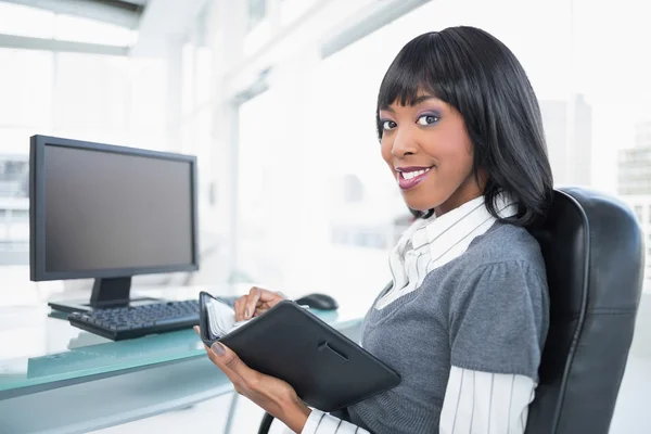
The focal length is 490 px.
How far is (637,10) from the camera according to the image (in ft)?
3.68

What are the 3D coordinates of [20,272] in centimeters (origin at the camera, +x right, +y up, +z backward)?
(-96, -18, -156)

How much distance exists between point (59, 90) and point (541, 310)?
20.0ft

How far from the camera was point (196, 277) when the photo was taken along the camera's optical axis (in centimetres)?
316

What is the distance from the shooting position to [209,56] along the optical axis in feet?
15.1

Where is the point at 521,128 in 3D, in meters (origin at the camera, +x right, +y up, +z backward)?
(0.31, 0.14, -0.77)

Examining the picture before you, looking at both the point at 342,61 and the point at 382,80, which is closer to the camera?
the point at 382,80

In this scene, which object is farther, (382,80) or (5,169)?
(5,169)

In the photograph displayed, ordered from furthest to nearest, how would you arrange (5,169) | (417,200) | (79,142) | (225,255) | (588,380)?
(5,169) → (225,255) → (79,142) → (417,200) → (588,380)

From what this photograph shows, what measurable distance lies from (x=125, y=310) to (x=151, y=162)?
462 mm

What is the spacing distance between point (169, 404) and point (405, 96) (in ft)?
3.57

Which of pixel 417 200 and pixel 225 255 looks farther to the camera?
pixel 225 255

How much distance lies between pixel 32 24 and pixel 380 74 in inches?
188

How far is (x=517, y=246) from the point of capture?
2.37 feet

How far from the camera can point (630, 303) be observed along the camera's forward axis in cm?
66

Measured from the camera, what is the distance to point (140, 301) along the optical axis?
1476 mm

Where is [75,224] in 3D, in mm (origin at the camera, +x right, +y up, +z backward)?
(-644, -18, -1274)

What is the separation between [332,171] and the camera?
2.47 metres

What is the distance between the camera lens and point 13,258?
2.62 metres

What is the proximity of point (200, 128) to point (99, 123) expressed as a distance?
175cm

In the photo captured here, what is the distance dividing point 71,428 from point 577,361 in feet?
3.69

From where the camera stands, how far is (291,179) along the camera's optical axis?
265 cm

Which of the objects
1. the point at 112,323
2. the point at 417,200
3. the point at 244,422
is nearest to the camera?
the point at 417,200
